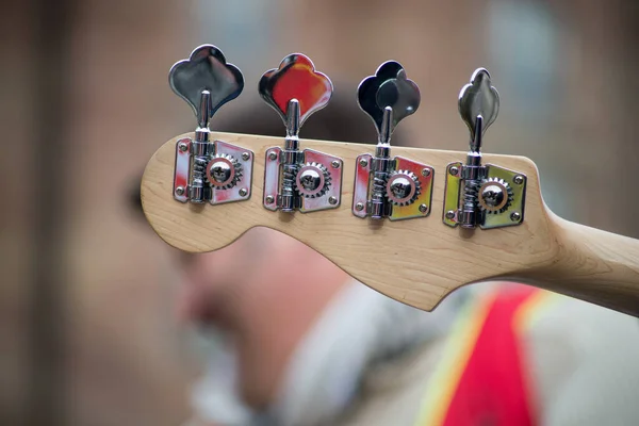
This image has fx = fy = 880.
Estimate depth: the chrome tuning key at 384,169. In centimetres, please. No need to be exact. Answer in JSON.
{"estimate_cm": 44}
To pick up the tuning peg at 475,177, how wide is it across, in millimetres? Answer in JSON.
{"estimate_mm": 39}
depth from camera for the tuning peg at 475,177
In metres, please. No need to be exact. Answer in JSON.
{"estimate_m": 0.44}
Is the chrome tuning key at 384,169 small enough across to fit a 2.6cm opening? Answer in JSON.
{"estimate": false}
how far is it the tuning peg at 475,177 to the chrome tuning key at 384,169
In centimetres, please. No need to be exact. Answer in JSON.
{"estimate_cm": 5}
